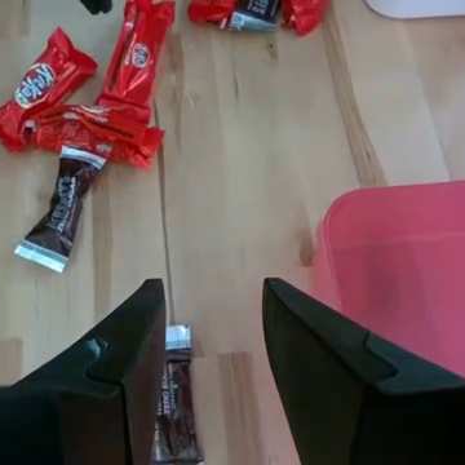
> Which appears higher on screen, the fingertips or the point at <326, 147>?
the point at <326, 147>
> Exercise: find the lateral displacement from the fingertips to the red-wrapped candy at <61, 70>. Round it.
9 cm left
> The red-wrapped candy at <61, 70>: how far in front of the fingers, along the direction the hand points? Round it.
20 cm
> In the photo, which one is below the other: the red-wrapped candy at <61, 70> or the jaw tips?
the jaw tips
